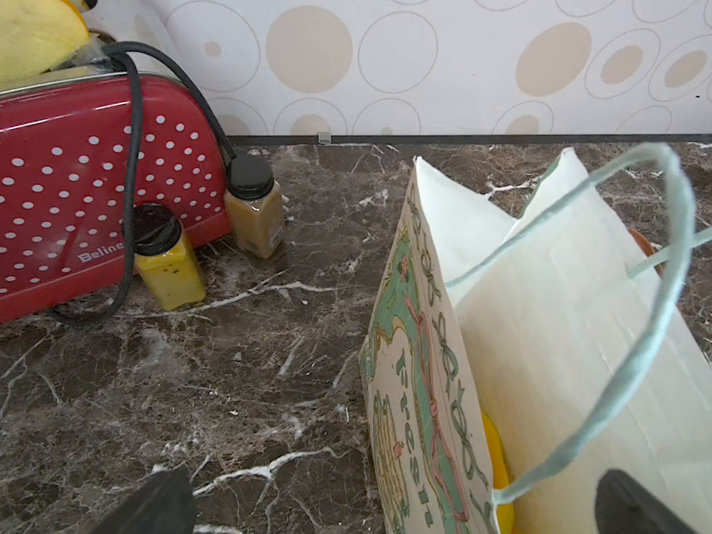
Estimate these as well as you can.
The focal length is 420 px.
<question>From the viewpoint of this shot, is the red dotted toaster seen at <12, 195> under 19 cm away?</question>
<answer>No</answer>
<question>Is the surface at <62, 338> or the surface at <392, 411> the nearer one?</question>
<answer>The surface at <392, 411></answer>
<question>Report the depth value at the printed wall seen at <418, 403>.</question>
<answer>About 21.2 cm</answer>
